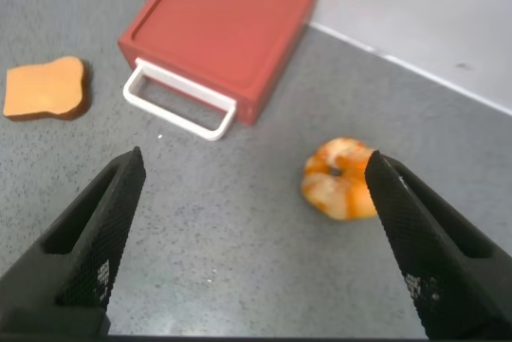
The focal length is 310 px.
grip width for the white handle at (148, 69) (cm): 5.9
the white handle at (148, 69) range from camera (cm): 41.4
